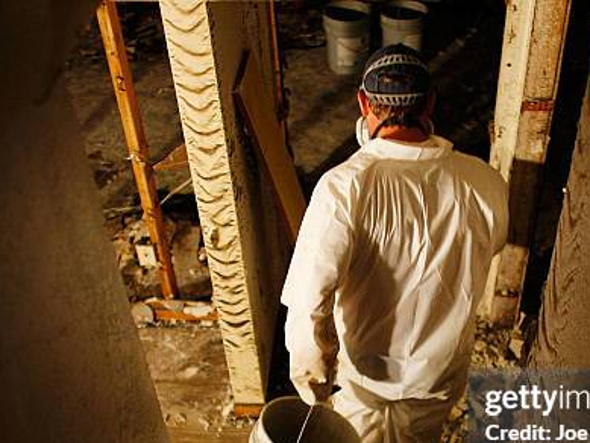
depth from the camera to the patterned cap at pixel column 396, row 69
About 6.6 feet.

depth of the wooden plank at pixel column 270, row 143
About 9.0 feet.

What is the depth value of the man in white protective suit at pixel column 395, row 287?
About 6.8 feet.

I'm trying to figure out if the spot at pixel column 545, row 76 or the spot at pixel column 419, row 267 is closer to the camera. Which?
The spot at pixel column 419, row 267.

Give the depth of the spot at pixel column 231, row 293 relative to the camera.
About 8.4 feet.

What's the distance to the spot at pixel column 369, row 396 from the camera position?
About 7.7 feet.

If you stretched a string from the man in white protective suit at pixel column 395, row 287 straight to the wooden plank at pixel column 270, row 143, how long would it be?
About 3.2 feet.

